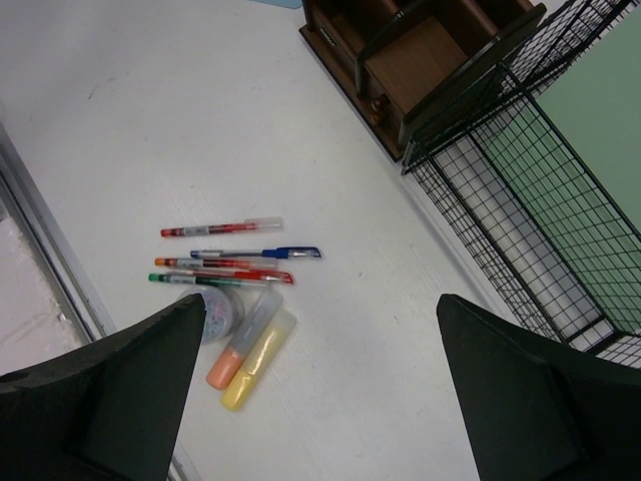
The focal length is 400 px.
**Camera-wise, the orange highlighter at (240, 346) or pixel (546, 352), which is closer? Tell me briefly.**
Pretty sure it's pixel (546, 352).

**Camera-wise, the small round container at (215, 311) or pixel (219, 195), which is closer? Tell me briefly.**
Pretty sure it's the small round container at (215, 311).

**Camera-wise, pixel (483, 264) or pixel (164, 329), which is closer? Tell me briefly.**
Pretty sure it's pixel (164, 329).

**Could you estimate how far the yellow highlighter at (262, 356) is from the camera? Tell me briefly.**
About 41.9 cm.

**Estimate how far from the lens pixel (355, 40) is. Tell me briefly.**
44.4 cm.

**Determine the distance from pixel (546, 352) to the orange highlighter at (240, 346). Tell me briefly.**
Just about 37.2 cm.

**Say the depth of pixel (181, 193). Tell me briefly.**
It's about 46.1 cm away.

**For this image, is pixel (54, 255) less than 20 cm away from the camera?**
no

